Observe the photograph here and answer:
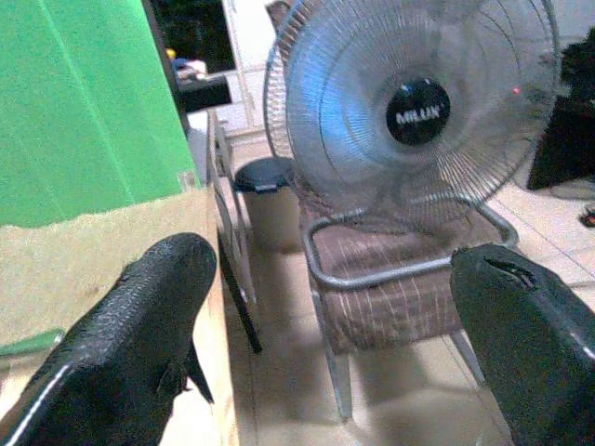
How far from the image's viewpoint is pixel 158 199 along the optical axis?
423 millimetres

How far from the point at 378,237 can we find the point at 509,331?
2.288ft

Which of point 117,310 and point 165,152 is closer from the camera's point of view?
point 117,310

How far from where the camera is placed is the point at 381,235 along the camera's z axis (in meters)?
0.767

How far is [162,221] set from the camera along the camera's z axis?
38.2 cm

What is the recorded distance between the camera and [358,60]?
0.508 metres

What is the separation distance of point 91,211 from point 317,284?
395 mm

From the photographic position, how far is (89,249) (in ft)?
1.189

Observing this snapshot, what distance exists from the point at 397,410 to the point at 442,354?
0.199 m

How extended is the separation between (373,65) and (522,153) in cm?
27.9

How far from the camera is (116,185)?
1.342 feet

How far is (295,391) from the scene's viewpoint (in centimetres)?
95.3

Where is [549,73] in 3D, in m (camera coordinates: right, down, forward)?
(0.346, -0.210, 0.527)

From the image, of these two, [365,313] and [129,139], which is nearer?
[129,139]

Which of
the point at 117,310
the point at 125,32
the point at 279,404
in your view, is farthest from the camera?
the point at 279,404

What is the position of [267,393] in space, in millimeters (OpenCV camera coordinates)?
(-89, 432, 959)

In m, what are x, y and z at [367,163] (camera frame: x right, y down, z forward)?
(0.098, -0.089, 0.570)

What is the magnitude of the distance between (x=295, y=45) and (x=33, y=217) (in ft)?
1.251

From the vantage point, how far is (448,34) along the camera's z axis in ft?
1.651

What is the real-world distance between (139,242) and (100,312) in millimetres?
317

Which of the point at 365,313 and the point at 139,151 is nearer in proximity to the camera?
the point at 139,151

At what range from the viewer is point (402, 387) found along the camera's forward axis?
0.917 m

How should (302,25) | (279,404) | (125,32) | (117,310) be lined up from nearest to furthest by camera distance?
1. (117,310)
2. (125,32)
3. (302,25)
4. (279,404)
